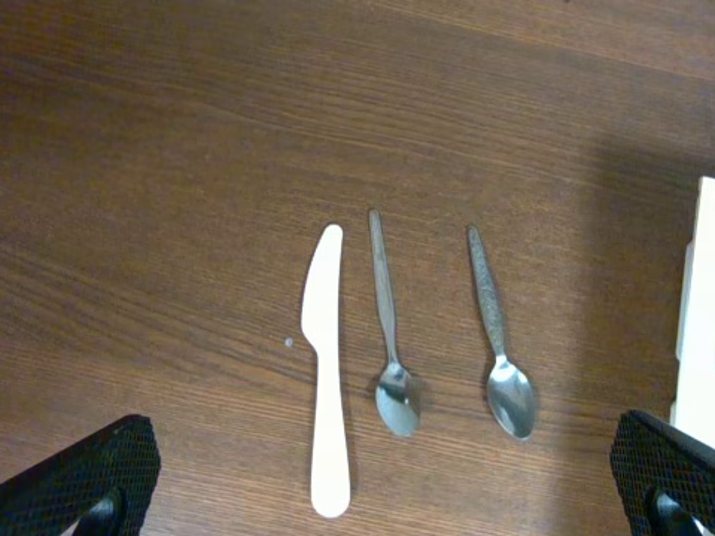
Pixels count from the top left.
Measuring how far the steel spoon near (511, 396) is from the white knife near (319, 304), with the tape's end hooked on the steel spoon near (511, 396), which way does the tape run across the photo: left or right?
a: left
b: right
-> a
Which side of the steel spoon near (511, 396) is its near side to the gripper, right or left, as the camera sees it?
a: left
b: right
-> a
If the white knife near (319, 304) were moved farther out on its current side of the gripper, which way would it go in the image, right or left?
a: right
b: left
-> b
